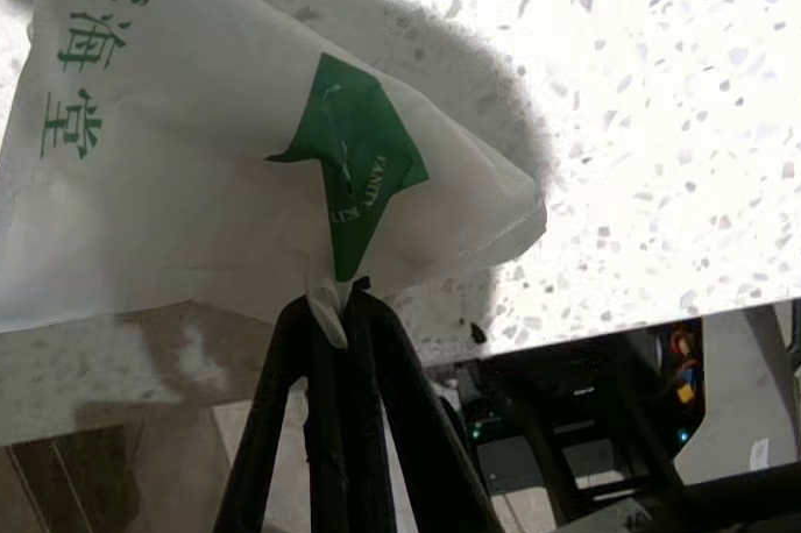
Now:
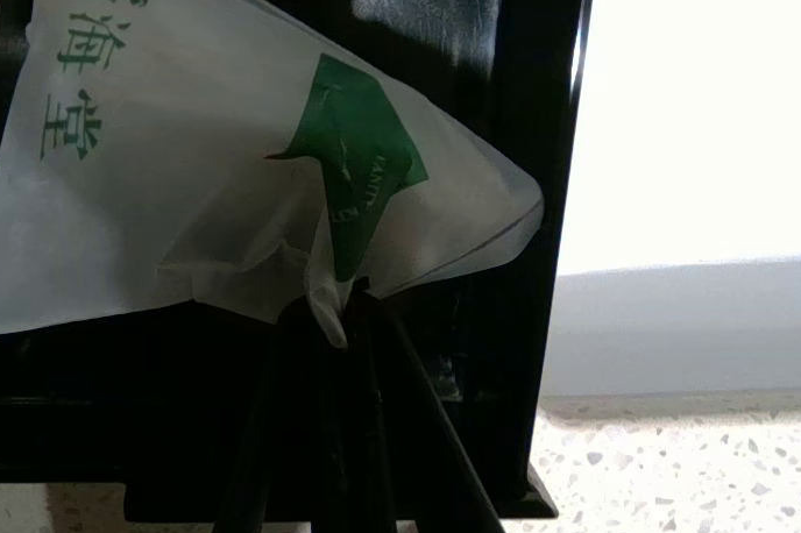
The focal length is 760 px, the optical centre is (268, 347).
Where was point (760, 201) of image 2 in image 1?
out of view
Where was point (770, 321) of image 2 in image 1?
out of view
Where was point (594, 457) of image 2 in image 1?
out of view
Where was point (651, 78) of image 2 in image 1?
out of view
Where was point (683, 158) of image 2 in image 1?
out of view
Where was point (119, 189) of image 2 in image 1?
moved
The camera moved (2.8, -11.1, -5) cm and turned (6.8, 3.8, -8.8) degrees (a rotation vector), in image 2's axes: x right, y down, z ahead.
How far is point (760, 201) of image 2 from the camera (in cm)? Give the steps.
Match in image 1: out of view, so can't triangulate
Depth by eye ≈ 17.9 cm
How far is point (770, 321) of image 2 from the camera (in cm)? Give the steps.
Match in image 1: out of view, so can't triangulate
Depth by eye ≈ 19.1 cm
